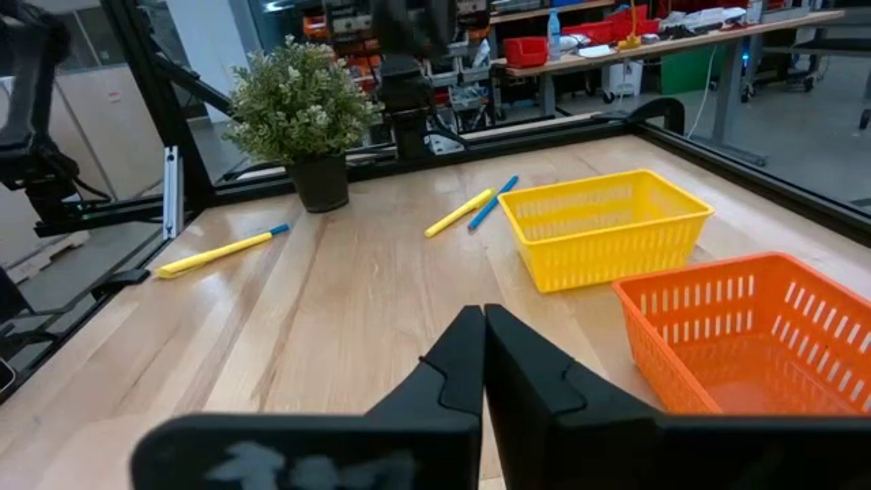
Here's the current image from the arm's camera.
Right or left? Which way must the yellow basket @ x=621, y=242 be moved for it to appear horizontally centred in the photo?
a. right
b. left
Answer:
b.
Given the yellow basket @ x=621, y=242, is the orange basket @ x=749, y=331 down or up from it in the picture?
a. down
b. up
Answer:
a.
Does the orange basket @ x=749, y=331 appear to the right of the jaws?
a. No
b. Yes
Answer:
b.
